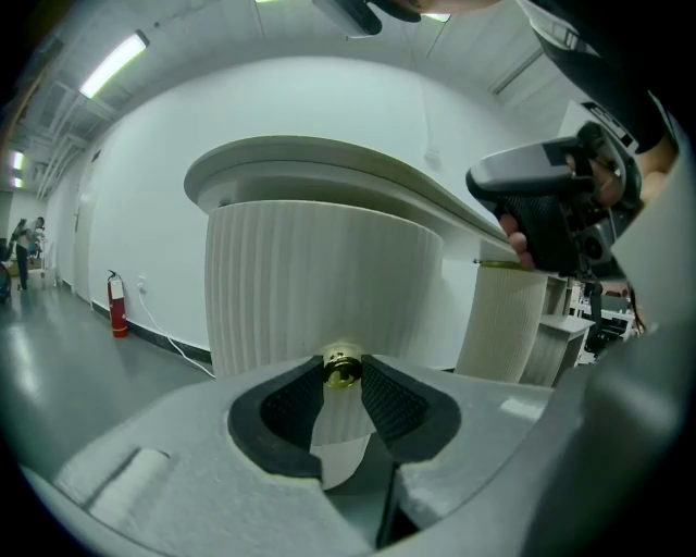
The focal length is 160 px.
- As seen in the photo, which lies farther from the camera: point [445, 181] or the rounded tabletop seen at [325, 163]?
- point [445, 181]
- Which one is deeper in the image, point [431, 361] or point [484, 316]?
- point [431, 361]
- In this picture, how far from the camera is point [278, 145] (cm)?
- 10.7 cm
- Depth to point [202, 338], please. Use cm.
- 73.9 cm
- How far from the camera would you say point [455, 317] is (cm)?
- 85.3 cm
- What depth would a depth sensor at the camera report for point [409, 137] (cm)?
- 73.0 cm
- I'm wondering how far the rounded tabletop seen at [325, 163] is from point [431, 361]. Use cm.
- 110.4 cm
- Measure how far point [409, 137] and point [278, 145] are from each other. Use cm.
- 101.6 cm
